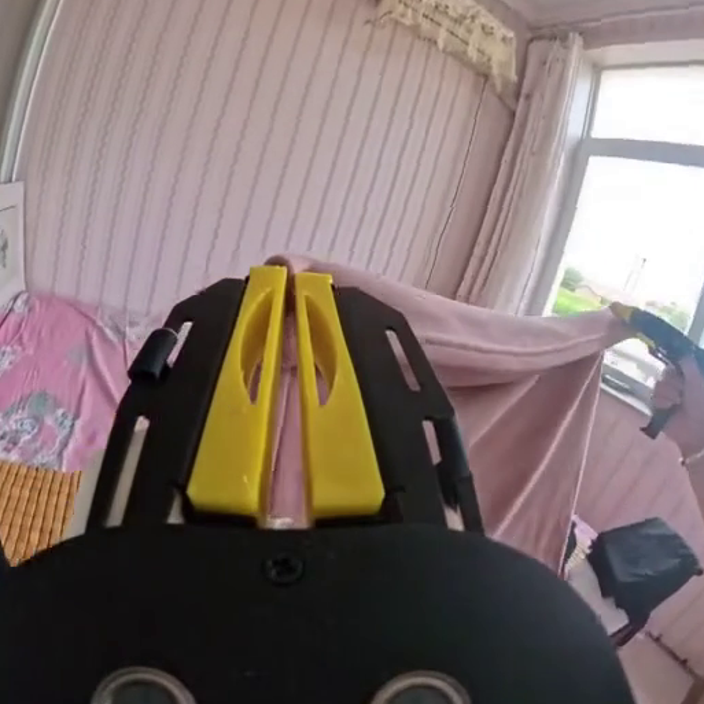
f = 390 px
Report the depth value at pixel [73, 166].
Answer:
I'd say 171.2 cm.
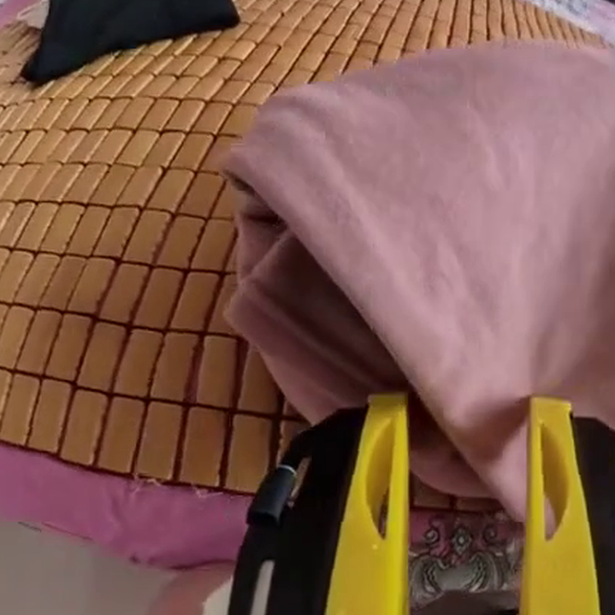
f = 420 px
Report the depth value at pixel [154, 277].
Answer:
I'd say 33.9 cm.
